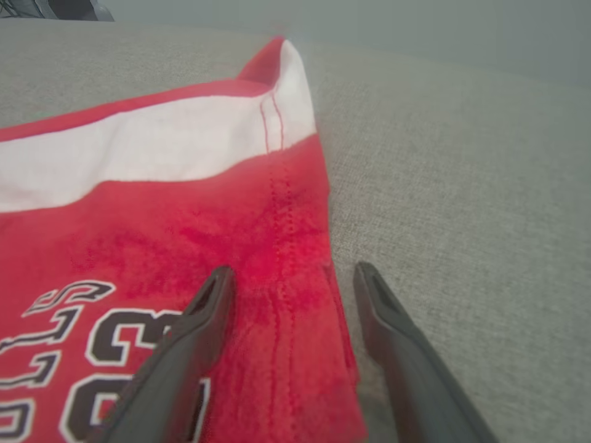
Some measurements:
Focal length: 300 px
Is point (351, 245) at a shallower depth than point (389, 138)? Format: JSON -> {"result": true}
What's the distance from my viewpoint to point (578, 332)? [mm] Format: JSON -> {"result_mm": 84}
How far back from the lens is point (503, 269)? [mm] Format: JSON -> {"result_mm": 98}
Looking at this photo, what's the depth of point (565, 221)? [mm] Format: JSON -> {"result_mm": 107}
